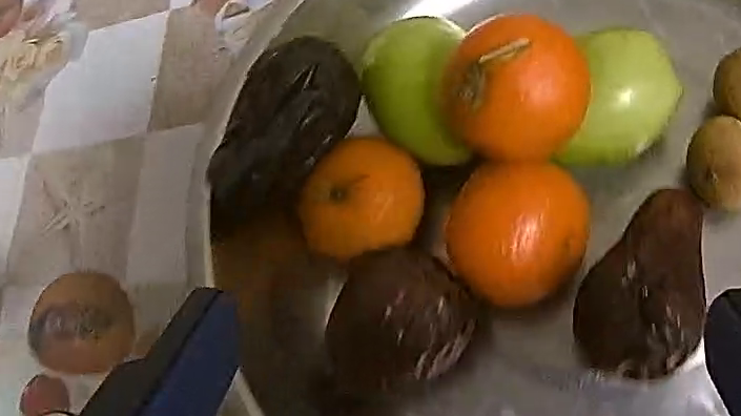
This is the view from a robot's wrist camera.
I'm about to grab the orange @ [520, 216]. How wide is it?
Close to 1.4 in.
Please tell me the depth of the orange @ [520, 216] as seen from the camera.
Roughly 6.1 in.
